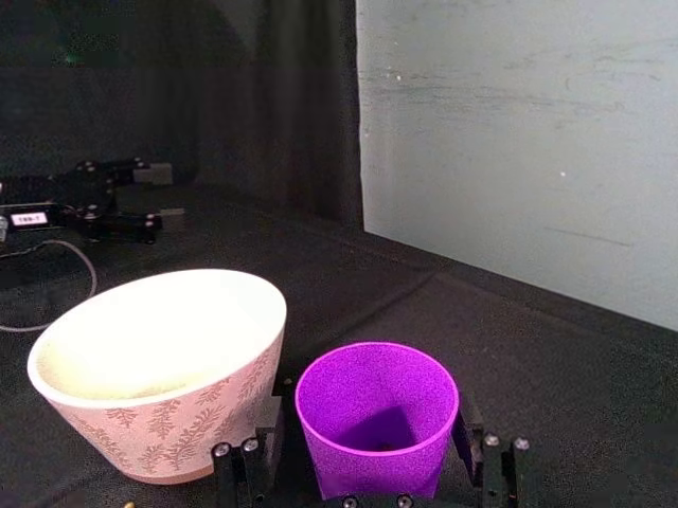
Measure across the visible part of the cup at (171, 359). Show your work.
Physical span ≈ 12.8 cm
Edges: (90, 441), (255, 276)
Span in the image = sqrt((255 - 90)^2 + (441 - 276)^2) = 233 px
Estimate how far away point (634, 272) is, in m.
0.601
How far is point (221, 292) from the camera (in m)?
0.285
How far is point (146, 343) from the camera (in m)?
0.283
